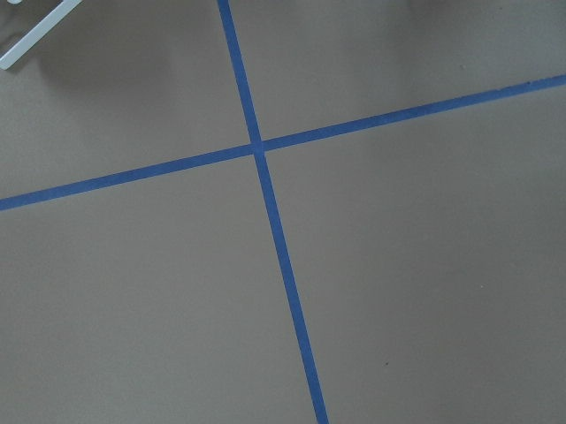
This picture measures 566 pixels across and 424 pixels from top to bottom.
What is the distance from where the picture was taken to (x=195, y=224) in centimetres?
36.4

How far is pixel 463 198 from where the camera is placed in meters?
0.377

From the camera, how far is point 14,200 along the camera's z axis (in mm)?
357

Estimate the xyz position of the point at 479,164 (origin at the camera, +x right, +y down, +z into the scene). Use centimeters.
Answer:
(18.1, -4.6, 38.0)

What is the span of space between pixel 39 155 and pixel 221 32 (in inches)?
7.69

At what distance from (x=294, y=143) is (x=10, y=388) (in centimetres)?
32.5

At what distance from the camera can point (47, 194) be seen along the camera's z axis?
0.359 meters

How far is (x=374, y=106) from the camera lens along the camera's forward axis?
0.377 meters

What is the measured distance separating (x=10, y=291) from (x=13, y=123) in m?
0.148

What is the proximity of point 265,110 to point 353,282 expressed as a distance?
0.174 m

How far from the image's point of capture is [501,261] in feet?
1.235

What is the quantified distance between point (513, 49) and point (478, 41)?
0.114ft

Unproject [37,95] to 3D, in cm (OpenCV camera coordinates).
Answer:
(-21.7, -10.5, 36.2)

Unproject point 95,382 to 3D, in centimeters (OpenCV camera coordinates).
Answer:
(-16.2, 14.5, 35.4)

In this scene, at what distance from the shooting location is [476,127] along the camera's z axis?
0.381 metres

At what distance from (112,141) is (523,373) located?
425mm

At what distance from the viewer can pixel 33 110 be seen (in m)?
0.362

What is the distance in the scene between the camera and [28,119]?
36.1 cm
